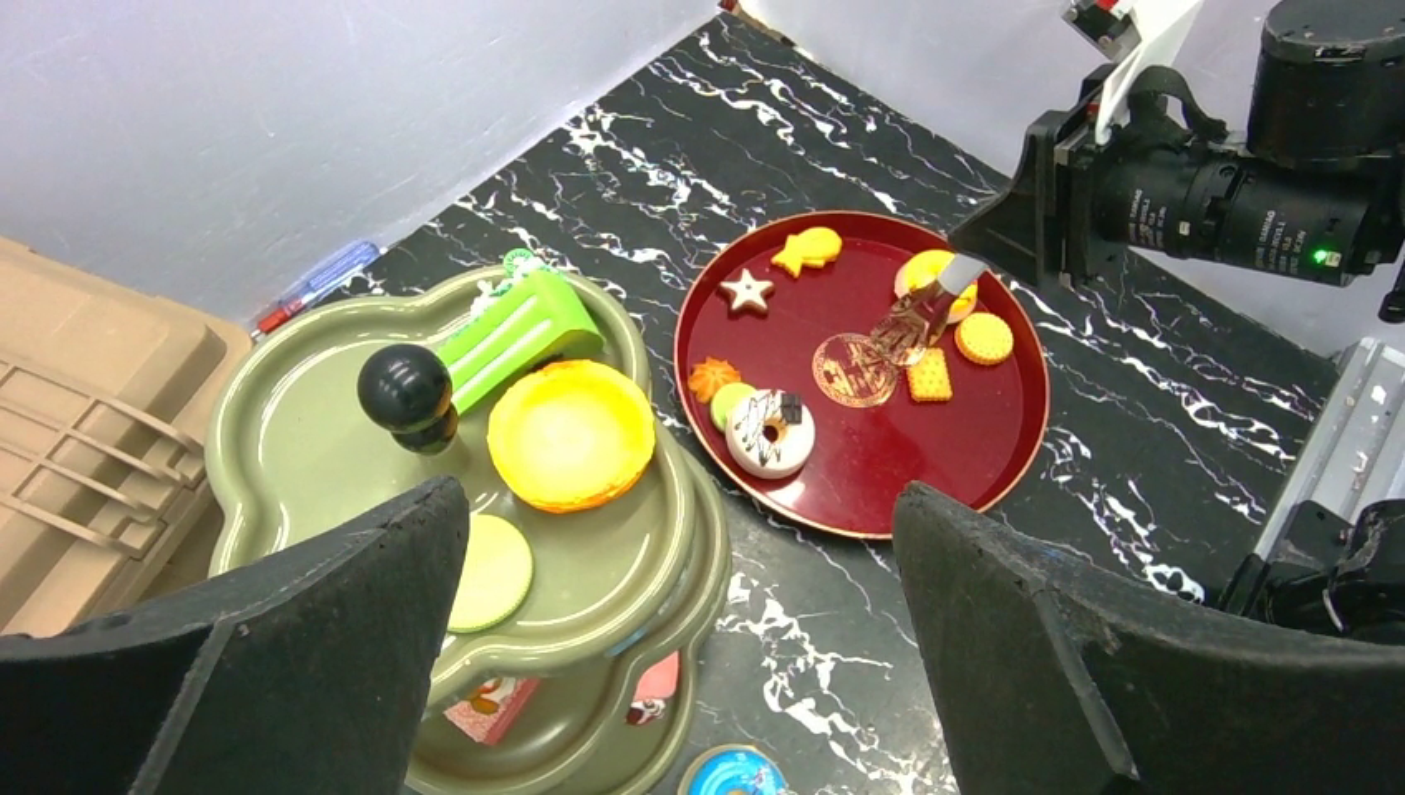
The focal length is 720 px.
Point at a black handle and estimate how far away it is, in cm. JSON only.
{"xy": [401, 385], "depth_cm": 22.4}
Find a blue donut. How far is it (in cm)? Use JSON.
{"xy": [734, 761], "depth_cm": 43.9}
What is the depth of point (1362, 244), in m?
0.294
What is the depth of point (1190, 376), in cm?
61.0
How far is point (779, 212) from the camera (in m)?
0.679
